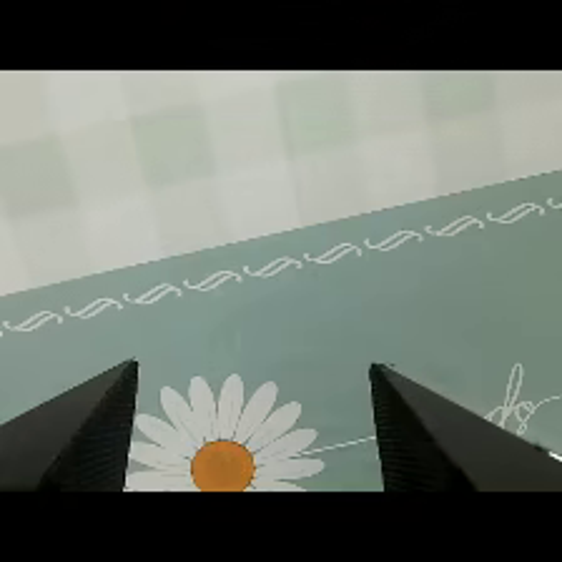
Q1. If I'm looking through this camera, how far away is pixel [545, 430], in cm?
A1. The depth is 36.4 centimeters.

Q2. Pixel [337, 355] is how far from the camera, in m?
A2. It's 0.351 meters away.

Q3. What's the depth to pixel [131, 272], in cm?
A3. I'd estimate 33.8 centimeters.

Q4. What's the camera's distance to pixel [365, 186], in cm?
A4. About 33.3 centimeters.

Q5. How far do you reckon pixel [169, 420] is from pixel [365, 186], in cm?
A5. Just about 17.5 centimeters.

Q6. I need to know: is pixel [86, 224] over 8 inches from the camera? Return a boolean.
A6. true

